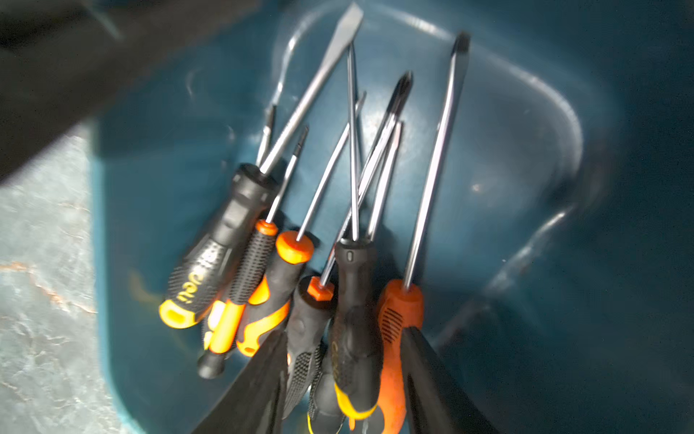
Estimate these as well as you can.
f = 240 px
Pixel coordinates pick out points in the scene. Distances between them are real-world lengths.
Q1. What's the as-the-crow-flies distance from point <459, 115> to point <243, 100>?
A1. 90 millimetres

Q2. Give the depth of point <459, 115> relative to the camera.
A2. 96 millimetres

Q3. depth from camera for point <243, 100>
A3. 104 millimetres

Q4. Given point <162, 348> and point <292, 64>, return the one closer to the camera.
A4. Point <292, 64>

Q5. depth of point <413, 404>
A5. 78 millimetres

